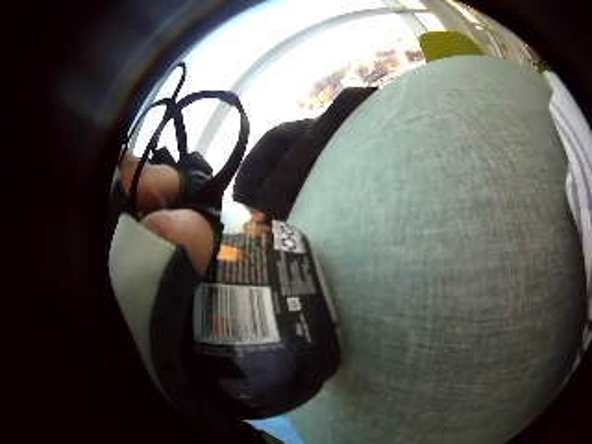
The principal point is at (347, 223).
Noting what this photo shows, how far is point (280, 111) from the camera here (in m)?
0.74

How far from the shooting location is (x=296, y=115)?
0.77 metres

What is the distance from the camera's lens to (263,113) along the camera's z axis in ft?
2.31

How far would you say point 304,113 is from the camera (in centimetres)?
77.6

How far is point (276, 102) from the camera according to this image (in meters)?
0.70

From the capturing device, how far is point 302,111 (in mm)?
769
